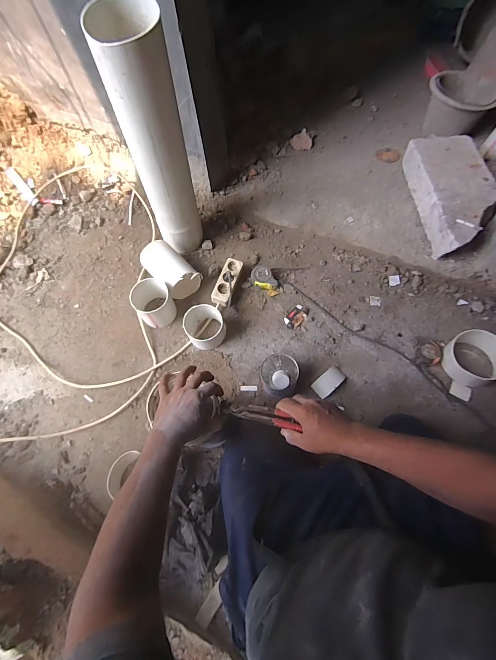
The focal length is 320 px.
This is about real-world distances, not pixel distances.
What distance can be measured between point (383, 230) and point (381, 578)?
3.280ft

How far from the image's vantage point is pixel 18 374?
1.008 metres

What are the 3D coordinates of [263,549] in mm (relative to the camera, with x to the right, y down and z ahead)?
(26, 358, 518)

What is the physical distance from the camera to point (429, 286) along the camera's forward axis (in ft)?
3.409

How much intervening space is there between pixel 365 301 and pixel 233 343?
457 mm

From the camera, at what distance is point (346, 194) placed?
1.157 metres

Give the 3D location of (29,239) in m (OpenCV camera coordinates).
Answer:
(-0.846, -0.351, 1.235)

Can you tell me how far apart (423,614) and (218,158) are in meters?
1.228

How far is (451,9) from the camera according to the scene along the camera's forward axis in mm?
1440

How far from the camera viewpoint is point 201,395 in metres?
0.555

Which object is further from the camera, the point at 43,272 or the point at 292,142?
the point at 292,142

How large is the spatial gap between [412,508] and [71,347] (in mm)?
1019

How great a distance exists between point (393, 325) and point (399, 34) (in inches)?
68.39

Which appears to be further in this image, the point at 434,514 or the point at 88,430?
the point at 88,430

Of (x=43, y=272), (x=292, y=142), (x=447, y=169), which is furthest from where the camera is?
(x=292, y=142)

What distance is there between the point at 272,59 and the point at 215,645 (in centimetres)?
204.1

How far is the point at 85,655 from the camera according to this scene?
24.1 cm

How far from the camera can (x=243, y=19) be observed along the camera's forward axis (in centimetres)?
174.8

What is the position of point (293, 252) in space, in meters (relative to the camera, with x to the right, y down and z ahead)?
(0.164, -0.279, 1.139)

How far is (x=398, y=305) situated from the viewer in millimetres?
1028

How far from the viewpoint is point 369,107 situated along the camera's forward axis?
1403mm

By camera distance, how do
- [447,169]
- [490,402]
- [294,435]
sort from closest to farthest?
1. [294,435]
2. [490,402]
3. [447,169]

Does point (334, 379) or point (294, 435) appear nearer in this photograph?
point (294, 435)
